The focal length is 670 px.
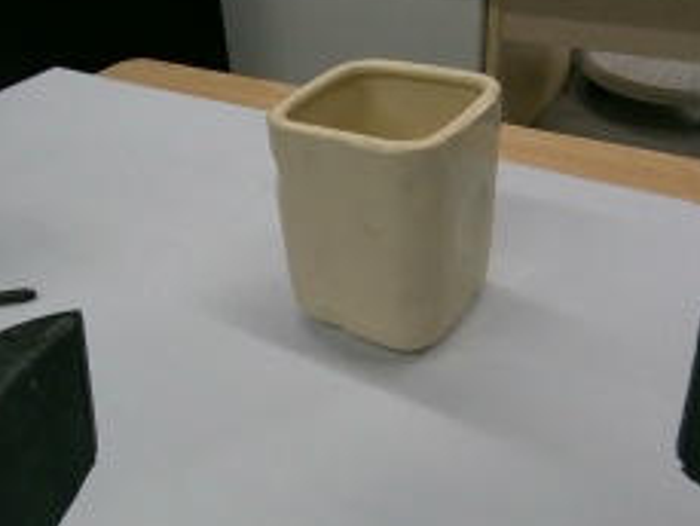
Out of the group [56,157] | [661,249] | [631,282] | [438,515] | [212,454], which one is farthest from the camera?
[56,157]

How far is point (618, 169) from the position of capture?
1.528 ft

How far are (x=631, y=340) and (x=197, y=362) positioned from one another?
20.2 cm

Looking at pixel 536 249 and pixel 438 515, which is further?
pixel 536 249

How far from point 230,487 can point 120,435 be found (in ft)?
0.196

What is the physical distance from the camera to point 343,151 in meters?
0.252

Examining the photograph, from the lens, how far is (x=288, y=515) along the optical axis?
24.3 centimetres

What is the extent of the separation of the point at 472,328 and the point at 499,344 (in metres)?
0.016

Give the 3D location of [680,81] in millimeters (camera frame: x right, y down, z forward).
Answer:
(839, -461, 1741)

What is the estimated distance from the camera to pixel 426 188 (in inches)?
9.88

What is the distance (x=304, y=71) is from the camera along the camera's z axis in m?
1.758

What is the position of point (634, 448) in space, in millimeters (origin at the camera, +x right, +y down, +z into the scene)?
(111, 72, 259)

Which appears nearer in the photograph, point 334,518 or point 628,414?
point 334,518

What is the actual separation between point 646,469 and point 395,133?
0.184m

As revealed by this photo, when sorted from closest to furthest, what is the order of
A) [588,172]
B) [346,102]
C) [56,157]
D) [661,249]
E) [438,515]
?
[438,515] < [346,102] < [661,249] < [588,172] < [56,157]

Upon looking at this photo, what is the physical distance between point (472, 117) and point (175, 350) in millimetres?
176

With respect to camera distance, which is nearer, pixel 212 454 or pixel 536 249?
pixel 212 454

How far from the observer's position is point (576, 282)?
0.343m

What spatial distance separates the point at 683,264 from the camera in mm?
351

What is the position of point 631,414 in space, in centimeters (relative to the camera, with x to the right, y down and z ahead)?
(11.5, 6.2, 27.3)

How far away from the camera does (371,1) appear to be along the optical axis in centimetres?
157.1

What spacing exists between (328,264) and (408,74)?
95mm

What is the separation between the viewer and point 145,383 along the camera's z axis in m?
0.303
